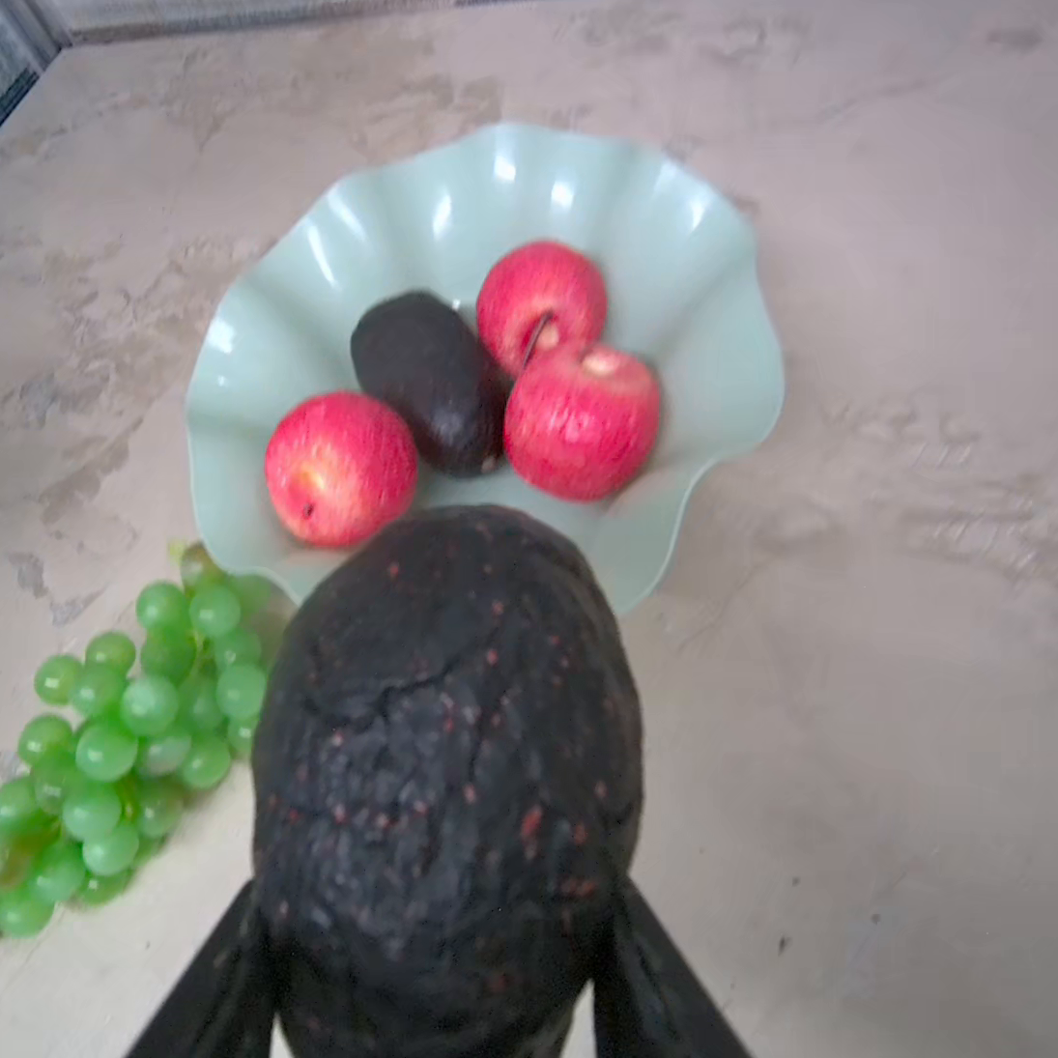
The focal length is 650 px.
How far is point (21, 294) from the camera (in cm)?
45.4
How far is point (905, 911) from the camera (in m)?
0.19
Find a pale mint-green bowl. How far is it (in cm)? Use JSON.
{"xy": [415, 226], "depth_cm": 30.8}
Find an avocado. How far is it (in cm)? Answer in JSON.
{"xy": [428, 371], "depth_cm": 25.8}
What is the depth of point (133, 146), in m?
0.50
